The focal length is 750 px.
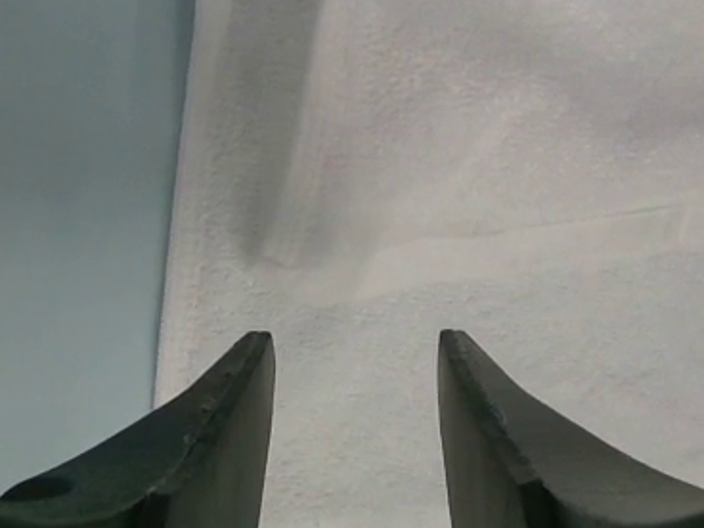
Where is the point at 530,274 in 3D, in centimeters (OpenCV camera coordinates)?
(5.6, 0.3, 23.2)

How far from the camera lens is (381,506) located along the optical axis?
237 mm

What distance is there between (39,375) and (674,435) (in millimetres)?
233

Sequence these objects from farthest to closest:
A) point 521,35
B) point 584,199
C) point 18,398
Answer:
point 584,199
point 521,35
point 18,398

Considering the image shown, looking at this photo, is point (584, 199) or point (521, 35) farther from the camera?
point (584, 199)

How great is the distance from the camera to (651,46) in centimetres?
22.3

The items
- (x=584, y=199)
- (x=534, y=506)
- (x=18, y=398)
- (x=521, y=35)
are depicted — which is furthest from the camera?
(x=584, y=199)

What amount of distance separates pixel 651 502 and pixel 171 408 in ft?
0.205

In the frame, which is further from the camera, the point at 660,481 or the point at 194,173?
the point at 194,173

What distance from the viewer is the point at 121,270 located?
7.06 inches

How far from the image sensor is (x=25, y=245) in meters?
0.169

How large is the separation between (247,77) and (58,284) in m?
0.065

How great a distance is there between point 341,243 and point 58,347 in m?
0.075

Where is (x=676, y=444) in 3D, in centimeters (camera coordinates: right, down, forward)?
(12.8, 7.1, 29.2)

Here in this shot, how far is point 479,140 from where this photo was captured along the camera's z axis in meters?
0.209

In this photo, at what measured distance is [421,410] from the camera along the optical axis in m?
0.231

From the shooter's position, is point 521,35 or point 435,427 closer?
point 521,35

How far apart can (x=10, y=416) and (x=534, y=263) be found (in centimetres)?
15.2

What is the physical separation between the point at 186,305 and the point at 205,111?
1.90 inches

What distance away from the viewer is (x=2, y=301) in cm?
17.0

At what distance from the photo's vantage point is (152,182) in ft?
0.577

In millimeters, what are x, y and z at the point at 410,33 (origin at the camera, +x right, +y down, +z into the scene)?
(15, -59, 190)

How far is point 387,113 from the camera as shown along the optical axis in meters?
0.195
